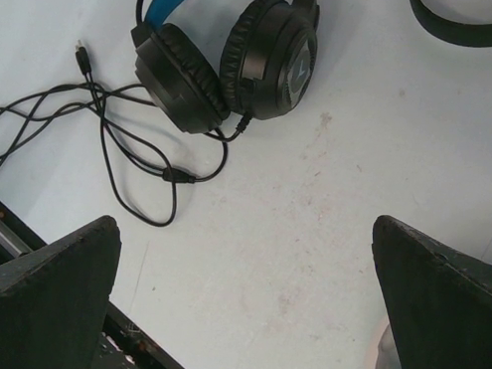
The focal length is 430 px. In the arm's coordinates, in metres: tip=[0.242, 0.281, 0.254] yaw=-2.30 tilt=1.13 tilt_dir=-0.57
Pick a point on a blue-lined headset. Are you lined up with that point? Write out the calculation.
Blue-lined headset: pixel (258, 87)
Going straight down, the gripper lands at: (336, 252)
Gap right in the picture ≈ -0.042 m
Gap up in the picture ≈ 0.125 m
Picture right, in the arm's axes = (cos(yaw), sin(yaw)) = (cos(-2.30), sin(-2.30)) = (-0.666, -0.746)
Picture up, in the arm's axes = (-sin(yaw), cos(yaw)) = (0.746, -0.666)
Move = gap right * picture right + gap up * picture up = -0.042 * (-0.666, -0.746) + 0.125 * (0.746, -0.666) = (0.121, -0.052) m
Goal = tip + move = (0.242, 0.281) + (0.121, -0.052) = (0.363, 0.229) m
Length of the move = sqrt(0.121^2 + (-0.052)^2) = 0.132 m
Lined up (within 0.02 m)? 0.132 >= 0.02, so no
